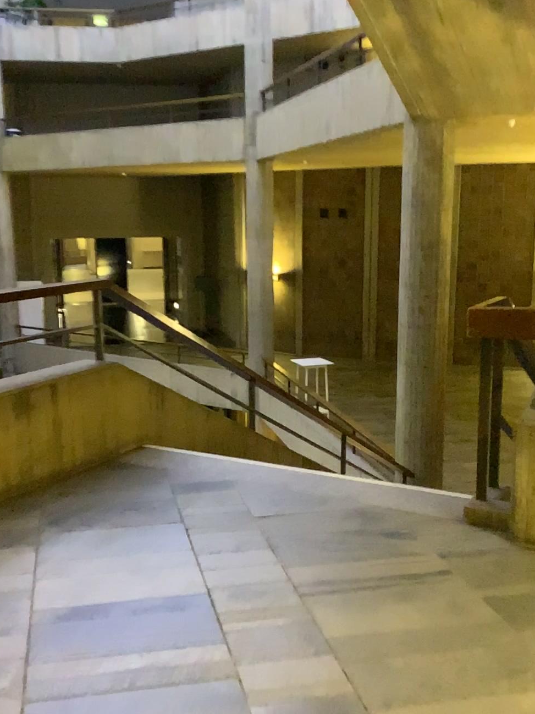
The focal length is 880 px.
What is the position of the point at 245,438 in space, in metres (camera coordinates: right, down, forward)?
(-0.12, 0.46, 4.94)

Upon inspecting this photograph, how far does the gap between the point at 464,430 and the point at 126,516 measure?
171cm

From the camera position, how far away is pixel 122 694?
2.38 meters

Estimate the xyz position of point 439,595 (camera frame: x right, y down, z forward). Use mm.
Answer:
(591, 818, 3004)

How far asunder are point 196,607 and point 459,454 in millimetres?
1839

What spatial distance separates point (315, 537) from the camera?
11.6 feet

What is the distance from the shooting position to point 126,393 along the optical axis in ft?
15.7

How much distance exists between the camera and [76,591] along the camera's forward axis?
9.92ft

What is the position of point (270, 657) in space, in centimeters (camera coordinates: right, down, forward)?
(1, 89, 259)

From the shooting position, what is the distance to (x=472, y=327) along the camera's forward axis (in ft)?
11.8

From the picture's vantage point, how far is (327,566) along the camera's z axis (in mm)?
3245

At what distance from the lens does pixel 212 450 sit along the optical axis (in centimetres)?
474

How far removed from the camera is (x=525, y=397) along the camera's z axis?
3.82 meters

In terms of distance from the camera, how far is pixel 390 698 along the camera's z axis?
2372mm
